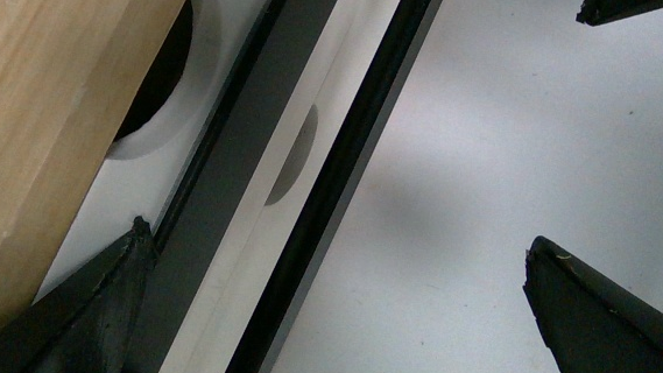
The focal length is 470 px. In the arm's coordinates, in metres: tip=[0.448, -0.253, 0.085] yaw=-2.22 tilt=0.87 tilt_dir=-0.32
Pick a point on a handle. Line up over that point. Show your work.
Handle: pixel (383, 104)
Where the gripper would land: (335, 234)
Offset right in the picture ≈ 0.013 m
Offset up in the picture ≈ 0.030 m
Picture right, in the arm's axes = (cos(yaw), sin(yaw)) = (cos(-2.22), sin(-2.22)) = (-0.605, -0.797)
Picture up, in the arm's axes = (-sin(yaw), cos(yaw)) = (0.797, -0.605)
Move = offset right · picture right + offset up · picture up = 0.013 · (-0.605, -0.797) + 0.030 · (0.797, -0.605) = (0.016, -0.029) m
Target = tip + move = (0.448, -0.253) + (0.016, -0.029) = (0.464, -0.282) m
Distance to move = √(0.016² + (-0.029)²) = 0.033 m
Lined up before the move (within 0.02 m)? 0.033 ≥ 0.02, so no
